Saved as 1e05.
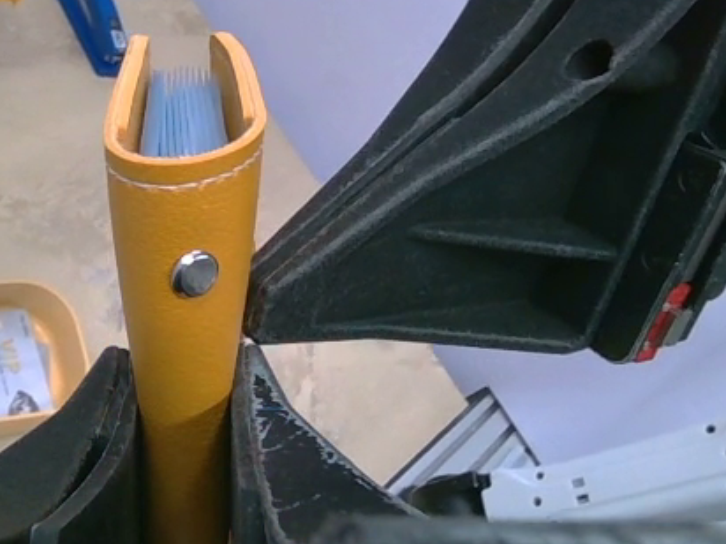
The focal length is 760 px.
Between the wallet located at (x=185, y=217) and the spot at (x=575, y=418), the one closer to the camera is the wallet located at (x=185, y=217).
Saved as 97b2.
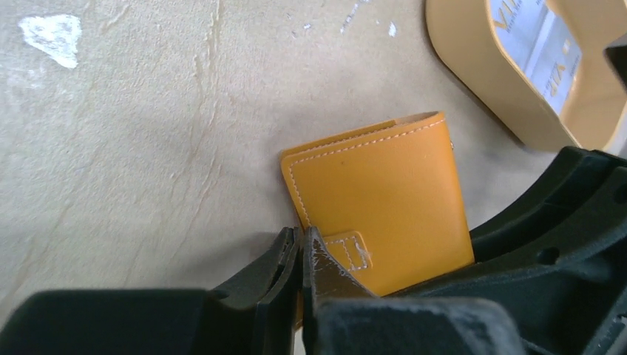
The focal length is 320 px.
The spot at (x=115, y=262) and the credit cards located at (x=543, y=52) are 0.296 m apart.
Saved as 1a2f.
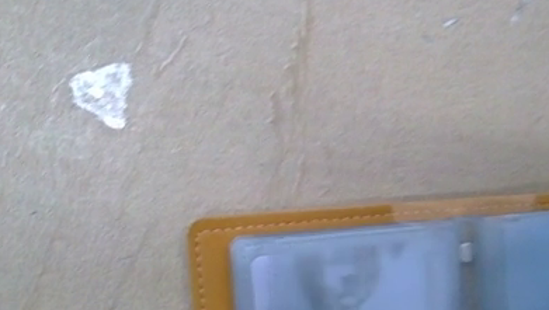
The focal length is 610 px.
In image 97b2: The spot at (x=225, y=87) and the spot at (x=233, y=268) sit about 0.084 m from each other.
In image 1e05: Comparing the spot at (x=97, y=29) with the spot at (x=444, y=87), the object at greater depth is the spot at (x=97, y=29).
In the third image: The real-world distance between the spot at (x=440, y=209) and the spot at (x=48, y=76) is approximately 0.114 m.
